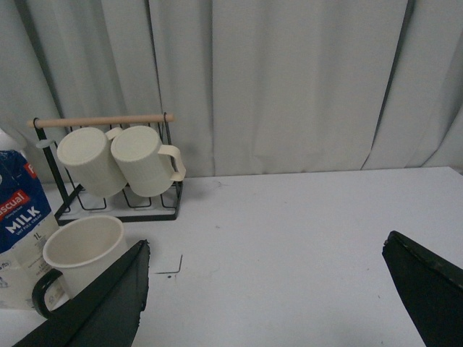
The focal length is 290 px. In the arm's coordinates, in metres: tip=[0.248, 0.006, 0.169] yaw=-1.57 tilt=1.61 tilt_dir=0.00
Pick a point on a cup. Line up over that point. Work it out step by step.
Cup: at (81, 251)
Going straight down, the gripper lands: below the image
Error right in the image ~ -0.228 m
Error up in the image ~ 0.230 m
Image right, in the arm's axes = (cos(yaw), sin(yaw)) = (cos(-1.57), sin(-1.57)) = (0.001, -1.000)
Image up, in the arm's axes = (-sin(yaw), cos(yaw)) = (1.000, 0.001)
Move = error right * image right + error up * image up = -0.228 * (0.001, -1.000) + 0.230 * (1.000, 0.001) = (0.230, 0.228) m
Target = tip + move = (0.248, 0.006) + (0.230, 0.228) = (0.478, 0.234) m
Distance to move = sqrt(0.230**2 + 0.228**2) = 0.324 m
Lined up before moving (within 0.02 m)? 0.324 >= 0.02, so no
